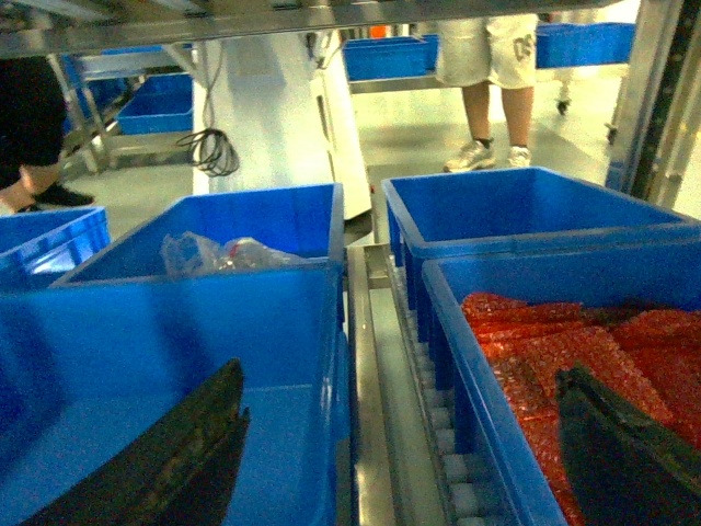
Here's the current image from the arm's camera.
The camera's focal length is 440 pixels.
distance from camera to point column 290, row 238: 99.5 cm.
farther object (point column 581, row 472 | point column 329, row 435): Point column 329, row 435.
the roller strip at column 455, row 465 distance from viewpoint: 44.9 cm.
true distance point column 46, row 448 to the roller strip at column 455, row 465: 45.8 cm.
